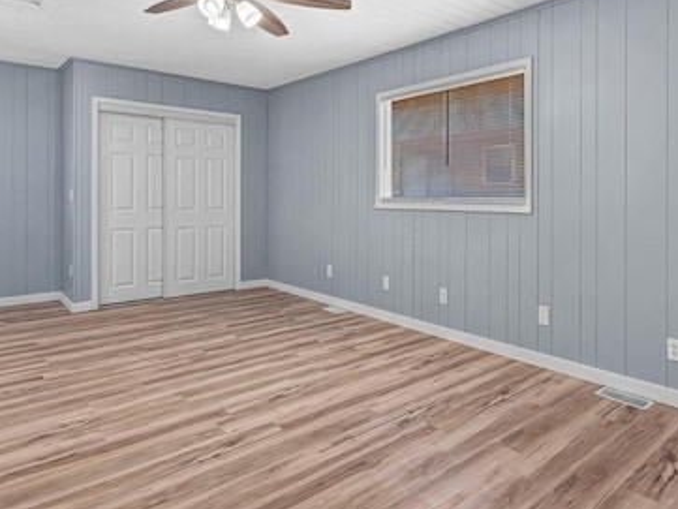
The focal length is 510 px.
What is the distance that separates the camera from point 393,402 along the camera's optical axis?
9.81 feet

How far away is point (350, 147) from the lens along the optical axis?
202 inches

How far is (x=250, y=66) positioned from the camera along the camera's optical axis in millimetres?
5307

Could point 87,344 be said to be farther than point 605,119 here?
Yes

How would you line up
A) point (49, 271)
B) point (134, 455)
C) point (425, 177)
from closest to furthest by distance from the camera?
point (134, 455) < point (425, 177) < point (49, 271)

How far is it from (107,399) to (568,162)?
3.15m

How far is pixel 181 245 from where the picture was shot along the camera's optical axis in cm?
620

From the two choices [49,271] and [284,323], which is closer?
[284,323]

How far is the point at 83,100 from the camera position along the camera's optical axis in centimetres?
538

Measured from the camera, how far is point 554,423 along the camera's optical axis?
2.60 m

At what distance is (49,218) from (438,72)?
4467mm

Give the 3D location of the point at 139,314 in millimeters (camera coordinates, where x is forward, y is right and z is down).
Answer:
(5368, -1862, 542)

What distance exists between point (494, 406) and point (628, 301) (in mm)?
1035

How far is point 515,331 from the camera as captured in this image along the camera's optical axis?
361 cm

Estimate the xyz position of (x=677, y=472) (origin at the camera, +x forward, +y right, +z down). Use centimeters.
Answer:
(209, 146, 94)

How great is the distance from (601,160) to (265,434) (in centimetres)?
248

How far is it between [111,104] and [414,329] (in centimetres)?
386

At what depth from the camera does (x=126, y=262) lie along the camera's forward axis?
5.88 meters

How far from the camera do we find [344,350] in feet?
13.2

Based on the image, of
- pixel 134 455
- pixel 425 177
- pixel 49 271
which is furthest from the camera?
pixel 49 271

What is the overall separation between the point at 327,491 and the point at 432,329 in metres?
2.33

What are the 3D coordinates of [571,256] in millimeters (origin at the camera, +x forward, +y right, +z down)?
(3186, 1551, 14)

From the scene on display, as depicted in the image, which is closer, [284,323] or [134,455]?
[134,455]
